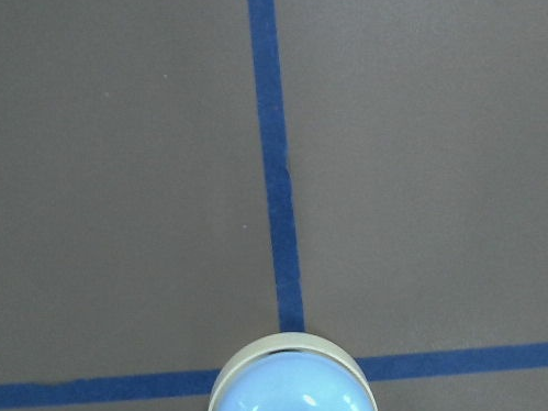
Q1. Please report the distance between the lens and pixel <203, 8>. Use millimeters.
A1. Roughly 190 mm.

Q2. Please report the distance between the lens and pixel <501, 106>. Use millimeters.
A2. Roughly 195 mm.

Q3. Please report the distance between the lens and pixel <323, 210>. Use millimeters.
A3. Roughly 197 mm.

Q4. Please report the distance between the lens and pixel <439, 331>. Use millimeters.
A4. Roughly 201 mm.

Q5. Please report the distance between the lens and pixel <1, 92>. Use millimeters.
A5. Roughly 191 mm.

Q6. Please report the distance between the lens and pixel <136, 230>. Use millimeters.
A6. Roughly 196 mm.

